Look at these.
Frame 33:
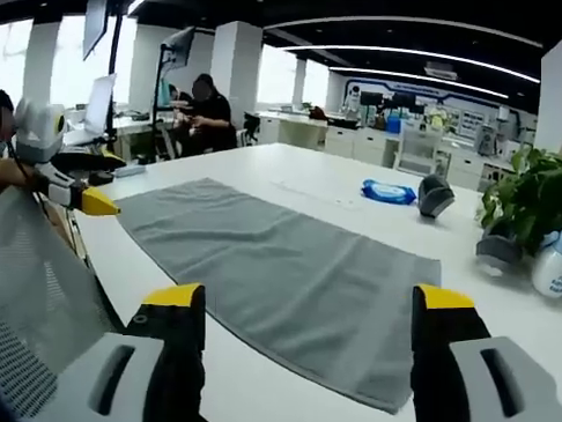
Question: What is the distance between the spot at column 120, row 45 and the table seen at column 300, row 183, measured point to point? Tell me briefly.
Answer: Roughly 4411 mm in a straight line.

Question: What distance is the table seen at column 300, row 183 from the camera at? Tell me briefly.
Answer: It's about 790 mm away.

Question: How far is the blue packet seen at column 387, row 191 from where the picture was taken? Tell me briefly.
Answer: Its depth is about 717 mm.

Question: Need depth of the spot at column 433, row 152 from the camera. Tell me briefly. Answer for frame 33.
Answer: That's 2357 mm.

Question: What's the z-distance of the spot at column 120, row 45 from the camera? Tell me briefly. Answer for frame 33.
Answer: Roughly 2793 mm.

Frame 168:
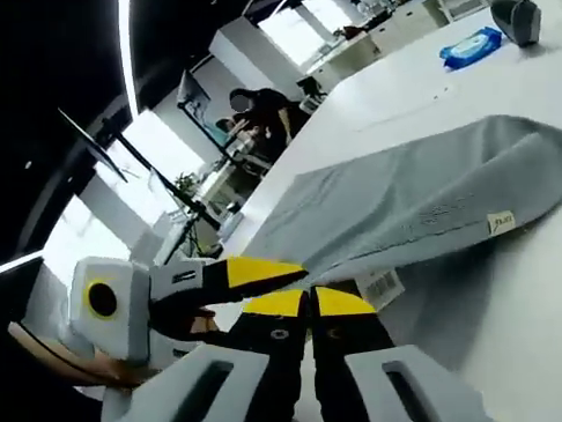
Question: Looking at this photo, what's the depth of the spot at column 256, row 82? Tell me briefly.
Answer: The spot at column 256, row 82 sits about 4050 mm away.

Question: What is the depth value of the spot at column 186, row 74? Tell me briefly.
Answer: 1620 mm from the camera.

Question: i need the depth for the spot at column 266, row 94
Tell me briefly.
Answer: About 2135 mm.

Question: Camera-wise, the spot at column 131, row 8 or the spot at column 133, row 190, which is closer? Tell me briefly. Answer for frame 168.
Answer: That's the spot at column 131, row 8.

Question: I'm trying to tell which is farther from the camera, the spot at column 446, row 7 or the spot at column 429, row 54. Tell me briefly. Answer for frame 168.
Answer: I think the spot at column 446, row 7.

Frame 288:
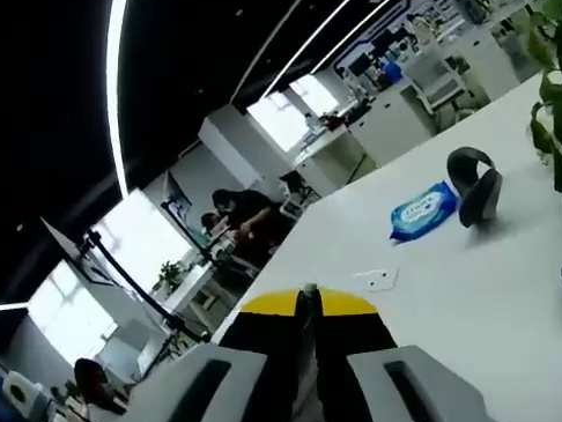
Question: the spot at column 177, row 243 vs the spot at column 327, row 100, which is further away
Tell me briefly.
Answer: the spot at column 327, row 100

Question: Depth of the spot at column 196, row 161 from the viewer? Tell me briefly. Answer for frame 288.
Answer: Close to 4806 mm.

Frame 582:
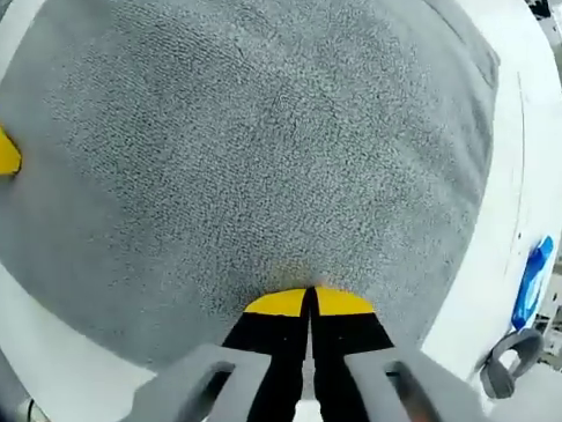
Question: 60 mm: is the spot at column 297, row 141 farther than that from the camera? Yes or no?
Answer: yes

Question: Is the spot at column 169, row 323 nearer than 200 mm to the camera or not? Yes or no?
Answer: yes

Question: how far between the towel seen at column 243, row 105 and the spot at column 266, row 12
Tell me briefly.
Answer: The distance is about 52 mm.

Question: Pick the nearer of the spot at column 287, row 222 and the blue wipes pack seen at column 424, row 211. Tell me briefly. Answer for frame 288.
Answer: The blue wipes pack seen at column 424, row 211, by the look of it.

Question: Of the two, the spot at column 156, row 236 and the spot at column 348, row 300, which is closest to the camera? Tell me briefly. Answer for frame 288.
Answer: The spot at column 348, row 300 is in front.

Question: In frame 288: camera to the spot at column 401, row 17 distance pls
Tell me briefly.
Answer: That's 3810 mm.

